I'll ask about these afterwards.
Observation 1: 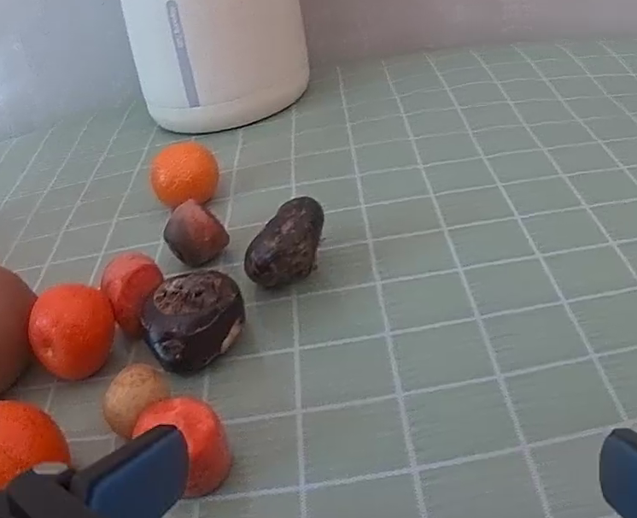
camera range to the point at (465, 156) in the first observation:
35.4 centimetres.
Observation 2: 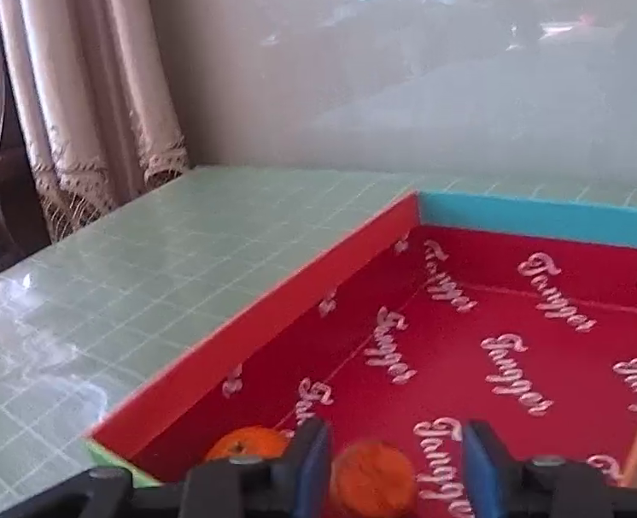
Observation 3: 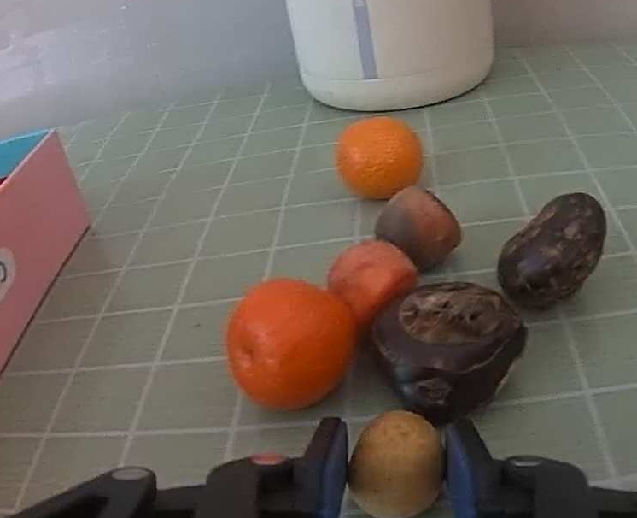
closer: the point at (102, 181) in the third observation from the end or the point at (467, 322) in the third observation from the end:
The point at (467, 322) in the third observation from the end.
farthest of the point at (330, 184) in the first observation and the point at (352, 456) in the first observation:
The point at (330, 184) in the first observation.
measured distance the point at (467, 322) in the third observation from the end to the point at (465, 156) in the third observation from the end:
14.0 centimetres.
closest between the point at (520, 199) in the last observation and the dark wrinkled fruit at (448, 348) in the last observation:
The dark wrinkled fruit at (448, 348) in the last observation.
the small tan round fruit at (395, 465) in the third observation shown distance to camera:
12.6 centimetres.
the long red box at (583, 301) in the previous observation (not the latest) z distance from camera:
31.6 centimetres.
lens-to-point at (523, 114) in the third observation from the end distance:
38.6 centimetres.
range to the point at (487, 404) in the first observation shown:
20.8 centimetres.
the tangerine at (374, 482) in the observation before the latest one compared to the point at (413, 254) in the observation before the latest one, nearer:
The tangerine at (374, 482) in the observation before the latest one.
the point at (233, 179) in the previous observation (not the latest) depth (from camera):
66.1 centimetres.
